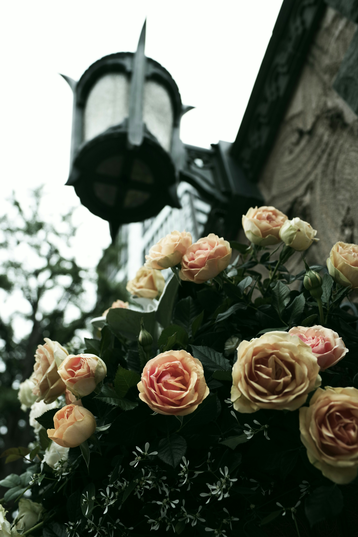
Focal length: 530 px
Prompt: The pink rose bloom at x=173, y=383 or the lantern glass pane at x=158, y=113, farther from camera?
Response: The lantern glass pane.

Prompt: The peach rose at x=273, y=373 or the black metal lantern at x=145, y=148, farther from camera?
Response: The black metal lantern.

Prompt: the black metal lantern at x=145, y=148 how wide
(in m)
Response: 0.322 meters.

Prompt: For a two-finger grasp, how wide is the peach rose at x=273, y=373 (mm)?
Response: 82 millimeters.

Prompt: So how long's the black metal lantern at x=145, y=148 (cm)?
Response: 53.2 centimeters.

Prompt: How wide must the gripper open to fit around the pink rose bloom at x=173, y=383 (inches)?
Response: 2.9 inches.

